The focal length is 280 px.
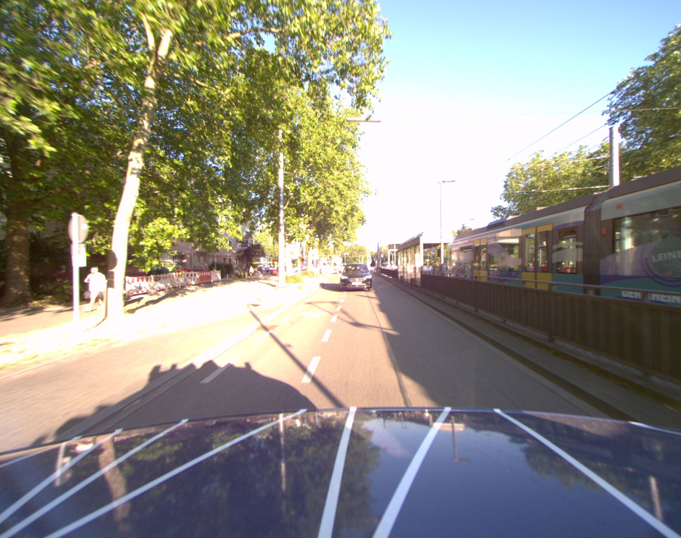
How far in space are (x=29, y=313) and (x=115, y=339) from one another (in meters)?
8.04

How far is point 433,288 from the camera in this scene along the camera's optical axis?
11165 millimetres

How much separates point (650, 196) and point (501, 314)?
141 inches

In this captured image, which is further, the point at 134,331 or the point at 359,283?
the point at 359,283

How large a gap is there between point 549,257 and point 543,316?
4830 mm

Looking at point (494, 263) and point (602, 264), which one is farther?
point (494, 263)

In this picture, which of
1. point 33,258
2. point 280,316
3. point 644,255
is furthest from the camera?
point 33,258

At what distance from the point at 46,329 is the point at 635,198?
49.5ft

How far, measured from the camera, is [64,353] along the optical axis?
528 centimetres

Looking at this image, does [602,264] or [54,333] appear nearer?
[602,264]

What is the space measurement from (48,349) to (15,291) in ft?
30.7

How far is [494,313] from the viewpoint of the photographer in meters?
6.10

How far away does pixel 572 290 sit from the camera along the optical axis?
706 centimetres

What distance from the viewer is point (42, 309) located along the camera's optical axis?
1132 centimetres

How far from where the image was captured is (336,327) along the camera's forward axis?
7.57 m

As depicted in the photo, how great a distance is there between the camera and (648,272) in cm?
512

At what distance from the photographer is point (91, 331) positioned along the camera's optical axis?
705 centimetres

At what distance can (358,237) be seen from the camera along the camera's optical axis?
2023 inches

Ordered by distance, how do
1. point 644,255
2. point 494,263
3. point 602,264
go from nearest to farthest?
1. point 644,255
2. point 602,264
3. point 494,263

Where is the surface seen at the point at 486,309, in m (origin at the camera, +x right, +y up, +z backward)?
(3.45, -0.96, -6.40)

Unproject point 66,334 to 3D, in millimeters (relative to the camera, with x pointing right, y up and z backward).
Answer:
(-6503, -1562, -7024)

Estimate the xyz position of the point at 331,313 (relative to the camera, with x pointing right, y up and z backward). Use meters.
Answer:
(-0.28, -1.53, -9.74)

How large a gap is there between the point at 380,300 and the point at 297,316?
4.70 m
